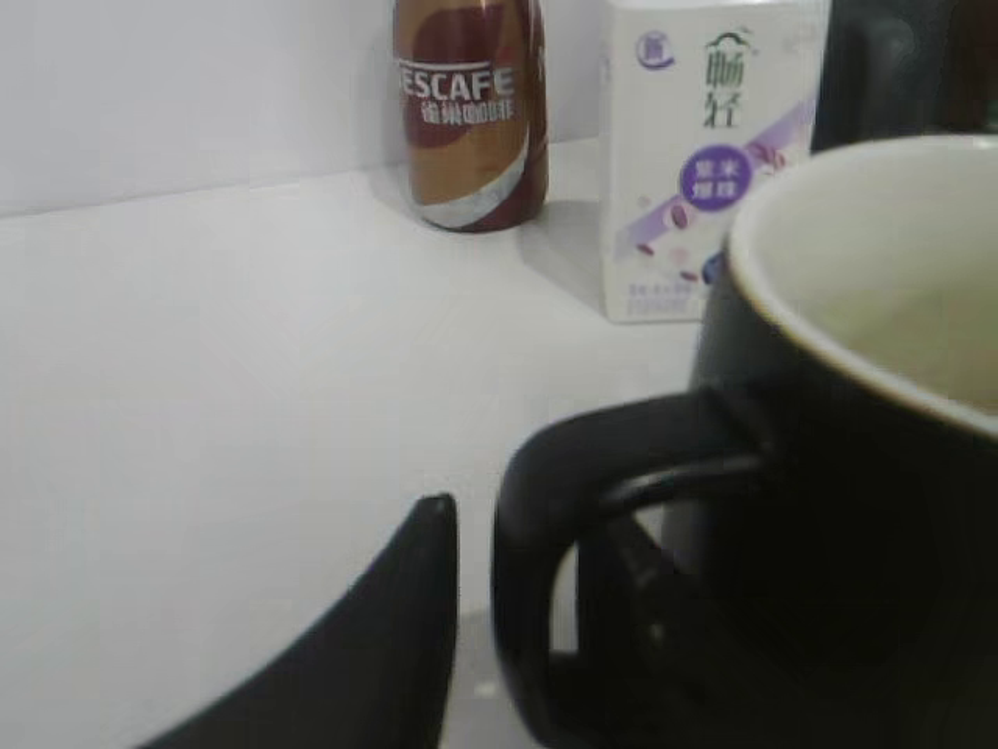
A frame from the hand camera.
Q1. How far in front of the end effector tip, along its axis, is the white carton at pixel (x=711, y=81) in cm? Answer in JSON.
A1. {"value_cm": 11.1}

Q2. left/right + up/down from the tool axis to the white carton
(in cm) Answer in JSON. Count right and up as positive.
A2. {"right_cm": 5.1, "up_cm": 6.9}

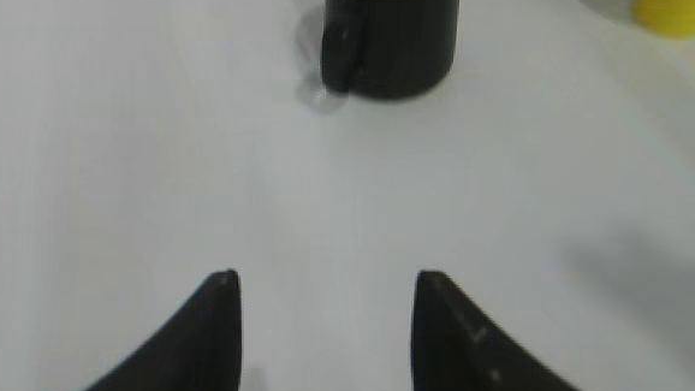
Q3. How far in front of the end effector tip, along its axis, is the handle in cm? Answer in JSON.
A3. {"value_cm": 24.8}

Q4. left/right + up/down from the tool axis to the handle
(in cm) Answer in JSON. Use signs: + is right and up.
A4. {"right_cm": 1.5, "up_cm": 2.0}

